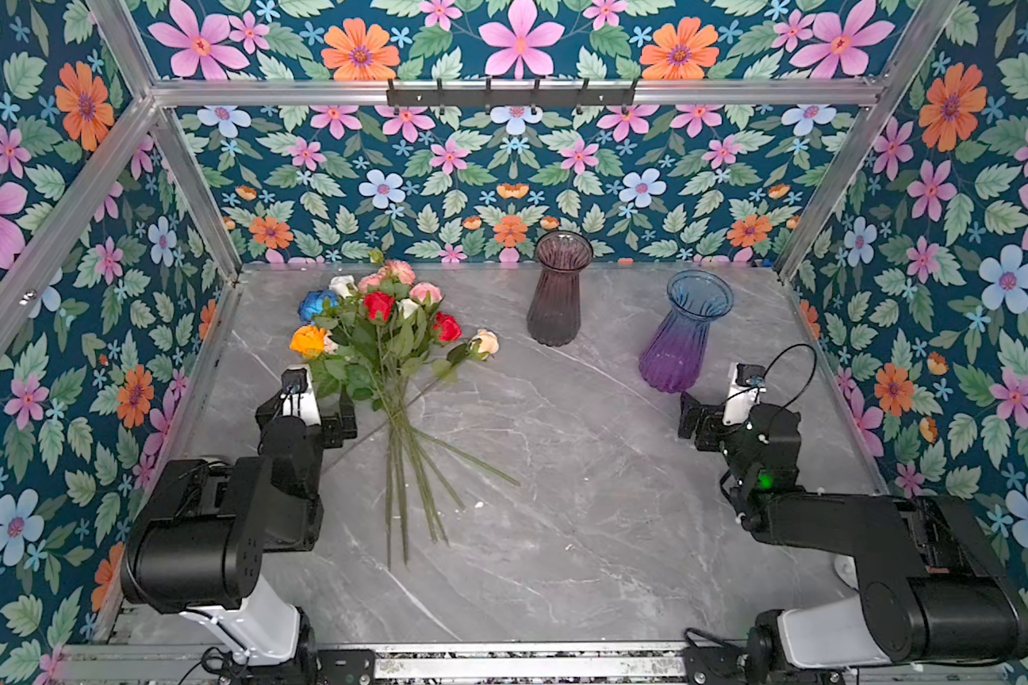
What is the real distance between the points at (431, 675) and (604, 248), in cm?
83.9
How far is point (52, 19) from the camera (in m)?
0.76
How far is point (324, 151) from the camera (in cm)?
104.7
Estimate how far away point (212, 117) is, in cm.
99.3
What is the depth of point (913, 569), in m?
0.46
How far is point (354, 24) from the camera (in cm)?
87.5
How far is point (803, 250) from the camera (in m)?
1.20
